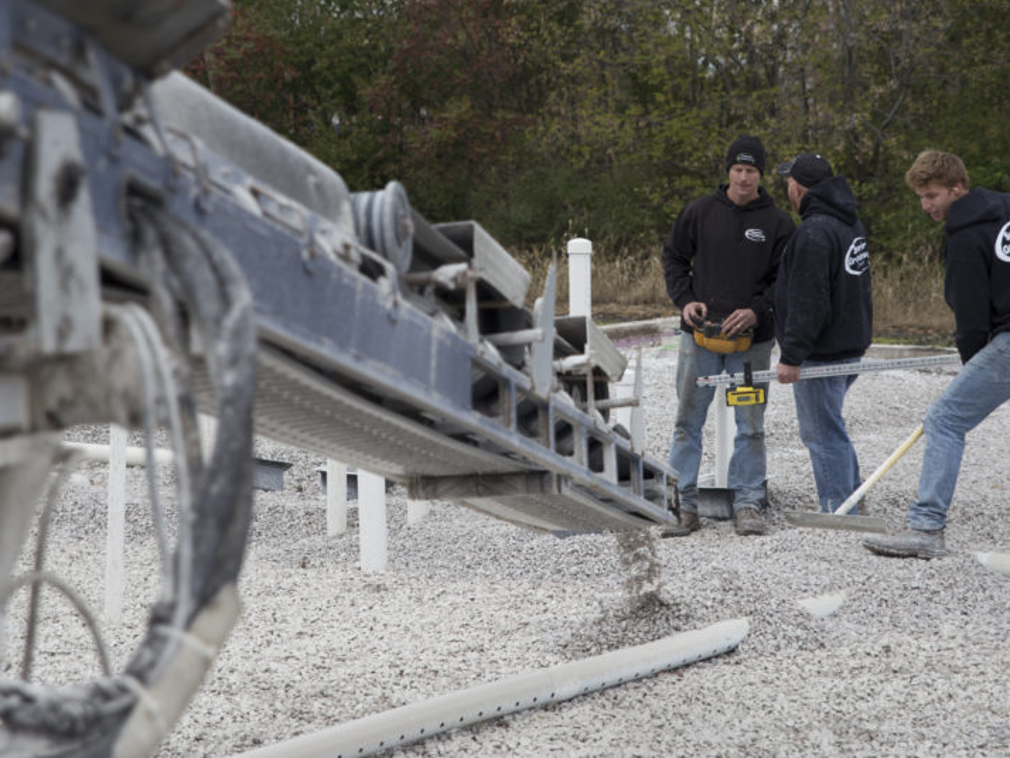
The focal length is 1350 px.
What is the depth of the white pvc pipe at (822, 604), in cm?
525.8
